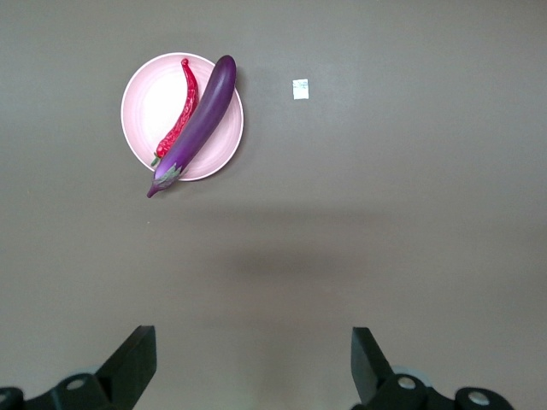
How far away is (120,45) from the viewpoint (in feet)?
1.745

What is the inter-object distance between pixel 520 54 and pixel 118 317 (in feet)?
2.686

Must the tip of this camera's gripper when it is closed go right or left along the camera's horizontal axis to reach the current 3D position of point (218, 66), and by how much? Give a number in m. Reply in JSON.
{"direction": "left", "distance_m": 0.073}

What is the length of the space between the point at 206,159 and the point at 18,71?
345 mm

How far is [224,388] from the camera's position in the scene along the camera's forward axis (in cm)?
64.8

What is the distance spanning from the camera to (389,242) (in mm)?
572

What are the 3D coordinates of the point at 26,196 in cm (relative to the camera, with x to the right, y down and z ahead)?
(-45.1, -2.1, 59.1)

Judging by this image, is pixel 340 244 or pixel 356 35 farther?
pixel 340 244

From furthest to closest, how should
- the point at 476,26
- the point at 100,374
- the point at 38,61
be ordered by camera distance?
the point at 38,61 > the point at 476,26 > the point at 100,374

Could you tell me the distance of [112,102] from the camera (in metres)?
0.550

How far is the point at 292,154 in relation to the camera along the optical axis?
55.2 cm

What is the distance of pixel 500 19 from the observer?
495 mm

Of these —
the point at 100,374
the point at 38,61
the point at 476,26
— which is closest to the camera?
the point at 100,374

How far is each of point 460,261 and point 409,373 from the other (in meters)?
0.233

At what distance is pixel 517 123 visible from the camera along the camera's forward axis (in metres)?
0.523

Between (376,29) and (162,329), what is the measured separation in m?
0.640

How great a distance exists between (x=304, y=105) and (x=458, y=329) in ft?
1.588

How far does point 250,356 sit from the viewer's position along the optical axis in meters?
0.631

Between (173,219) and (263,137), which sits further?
(173,219)

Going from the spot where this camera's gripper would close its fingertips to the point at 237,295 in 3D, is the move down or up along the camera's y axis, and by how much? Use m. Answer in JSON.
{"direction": "down", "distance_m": 0.098}

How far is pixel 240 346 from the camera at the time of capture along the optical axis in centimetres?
62.8

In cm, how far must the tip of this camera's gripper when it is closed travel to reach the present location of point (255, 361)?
52.3

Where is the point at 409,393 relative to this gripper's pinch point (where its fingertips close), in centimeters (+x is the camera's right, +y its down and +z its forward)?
(5.1, -0.7, -6.5)

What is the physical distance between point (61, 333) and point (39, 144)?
0.364 m

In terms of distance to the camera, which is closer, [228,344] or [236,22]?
[236,22]

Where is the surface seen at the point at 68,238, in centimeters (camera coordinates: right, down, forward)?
(-38.1, 5.5, 60.3)

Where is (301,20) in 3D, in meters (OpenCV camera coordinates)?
(0.039, -0.293, 0.510)
